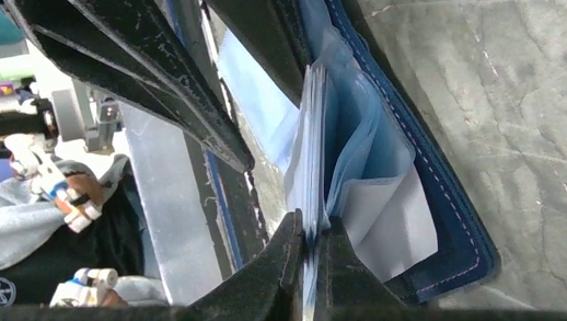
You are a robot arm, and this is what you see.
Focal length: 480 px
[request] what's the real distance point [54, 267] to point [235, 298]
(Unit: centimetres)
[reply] 115.6 centimetres
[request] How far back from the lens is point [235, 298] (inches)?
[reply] 3.2 inches
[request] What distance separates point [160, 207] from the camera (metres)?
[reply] 0.610 metres
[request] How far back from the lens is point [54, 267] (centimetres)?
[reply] 110.4 centimetres
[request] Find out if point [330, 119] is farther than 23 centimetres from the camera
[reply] No
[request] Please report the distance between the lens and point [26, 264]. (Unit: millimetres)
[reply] 1110 millimetres
